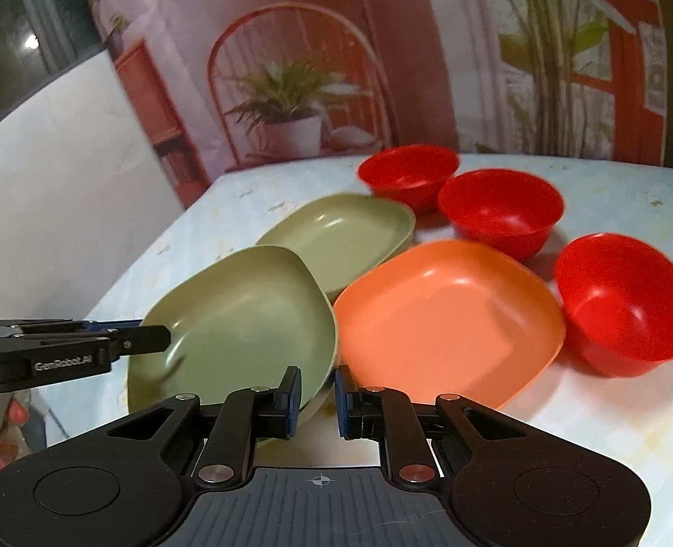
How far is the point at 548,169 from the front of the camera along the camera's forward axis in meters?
0.39

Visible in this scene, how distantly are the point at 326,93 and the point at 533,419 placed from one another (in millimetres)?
613

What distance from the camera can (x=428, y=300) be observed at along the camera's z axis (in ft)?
0.88

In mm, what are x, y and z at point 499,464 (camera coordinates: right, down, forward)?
(33, 37, 55)

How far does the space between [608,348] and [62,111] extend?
130.8 centimetres

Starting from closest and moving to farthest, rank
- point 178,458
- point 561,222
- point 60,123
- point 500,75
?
point 178,458, point 561,222, point 500,75, point 60,123

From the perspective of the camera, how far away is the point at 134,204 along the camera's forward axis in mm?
1030

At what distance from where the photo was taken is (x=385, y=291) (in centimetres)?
27.3

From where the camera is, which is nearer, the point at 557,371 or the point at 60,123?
the point at 557,371

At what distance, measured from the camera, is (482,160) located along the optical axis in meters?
0.45

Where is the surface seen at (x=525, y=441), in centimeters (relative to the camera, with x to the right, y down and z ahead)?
(4.2, 3.6, 6.1)

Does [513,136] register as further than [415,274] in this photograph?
Yes

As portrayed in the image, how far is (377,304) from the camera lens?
0.27 m

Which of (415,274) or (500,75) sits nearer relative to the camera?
(415,274)

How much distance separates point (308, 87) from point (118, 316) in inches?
20.51

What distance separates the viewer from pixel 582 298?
0.696 feet

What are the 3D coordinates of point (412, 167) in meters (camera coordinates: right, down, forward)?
(0.094, -0.132, 0.405)

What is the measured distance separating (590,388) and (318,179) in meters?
0.46

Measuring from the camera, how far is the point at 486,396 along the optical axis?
0.634ft

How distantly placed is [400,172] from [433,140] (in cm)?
22.8

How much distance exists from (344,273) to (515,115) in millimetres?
415

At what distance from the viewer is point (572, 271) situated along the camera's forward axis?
20.5cm

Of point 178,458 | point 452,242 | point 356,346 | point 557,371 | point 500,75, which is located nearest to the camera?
point 178,458
